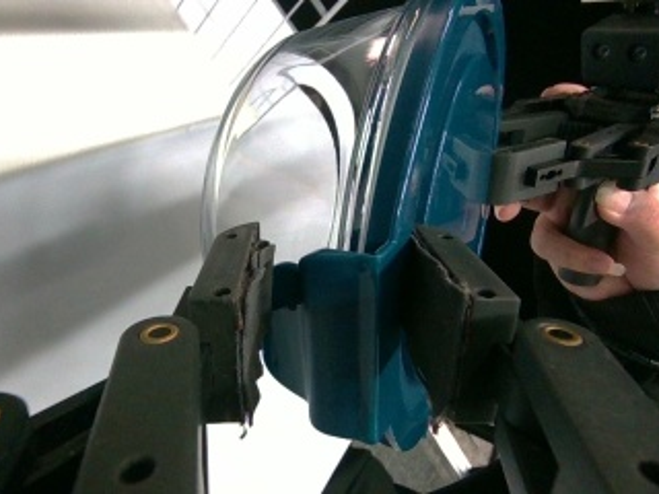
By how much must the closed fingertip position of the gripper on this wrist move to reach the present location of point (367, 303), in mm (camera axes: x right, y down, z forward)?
(8, 4, -21)

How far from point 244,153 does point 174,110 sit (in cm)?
19.7

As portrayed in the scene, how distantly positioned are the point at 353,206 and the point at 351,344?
3.0cm

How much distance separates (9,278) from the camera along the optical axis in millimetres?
199

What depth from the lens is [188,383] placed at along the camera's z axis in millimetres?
57

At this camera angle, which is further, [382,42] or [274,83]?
[274,83]

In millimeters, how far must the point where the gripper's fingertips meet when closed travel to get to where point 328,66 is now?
56

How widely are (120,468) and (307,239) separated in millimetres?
75

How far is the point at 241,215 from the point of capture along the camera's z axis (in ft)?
0.442

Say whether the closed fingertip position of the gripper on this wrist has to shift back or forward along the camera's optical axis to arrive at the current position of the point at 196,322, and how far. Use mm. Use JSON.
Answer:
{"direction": "back", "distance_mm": 41}

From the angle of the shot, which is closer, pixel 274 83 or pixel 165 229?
pixel 274 83

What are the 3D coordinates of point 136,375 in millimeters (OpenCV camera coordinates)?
(-26, 17, 58)

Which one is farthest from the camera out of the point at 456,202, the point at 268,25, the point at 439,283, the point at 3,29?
the point at 268,25

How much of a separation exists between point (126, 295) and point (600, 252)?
274mm

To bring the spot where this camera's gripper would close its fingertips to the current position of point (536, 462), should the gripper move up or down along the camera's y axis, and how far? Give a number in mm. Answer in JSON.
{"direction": "down", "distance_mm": 23}

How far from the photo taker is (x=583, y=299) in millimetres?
317

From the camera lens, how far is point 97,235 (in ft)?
0.792

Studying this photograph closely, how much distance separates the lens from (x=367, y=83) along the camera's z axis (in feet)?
0.353

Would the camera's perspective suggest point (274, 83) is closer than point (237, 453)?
Yes

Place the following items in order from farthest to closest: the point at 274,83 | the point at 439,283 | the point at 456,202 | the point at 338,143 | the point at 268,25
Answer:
1. the point at 268,25
2. the point at 456,202
3. the point at 274,83
4. the point at 338,143
5. the point at 439,283

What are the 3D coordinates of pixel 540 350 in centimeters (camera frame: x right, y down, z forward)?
(3.0, 1.5, 6.7)

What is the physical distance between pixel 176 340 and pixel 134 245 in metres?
0.212

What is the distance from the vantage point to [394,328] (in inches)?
4.02

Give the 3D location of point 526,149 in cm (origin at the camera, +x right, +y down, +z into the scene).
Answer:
(8.5, -4.2, 20.1)

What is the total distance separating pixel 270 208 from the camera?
0.410 ft

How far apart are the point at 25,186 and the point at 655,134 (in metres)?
0.307

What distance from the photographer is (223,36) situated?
15.87 inches
